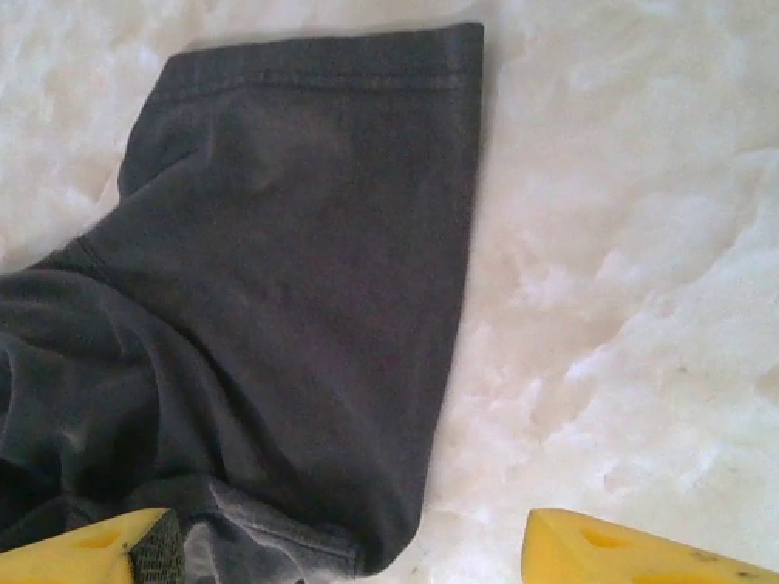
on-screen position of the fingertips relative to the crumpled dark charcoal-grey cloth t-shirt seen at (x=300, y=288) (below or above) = below
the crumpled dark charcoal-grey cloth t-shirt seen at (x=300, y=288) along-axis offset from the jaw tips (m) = 0.16
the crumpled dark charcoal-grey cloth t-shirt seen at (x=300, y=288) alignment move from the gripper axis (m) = 0.02 to the left, 0.03 down
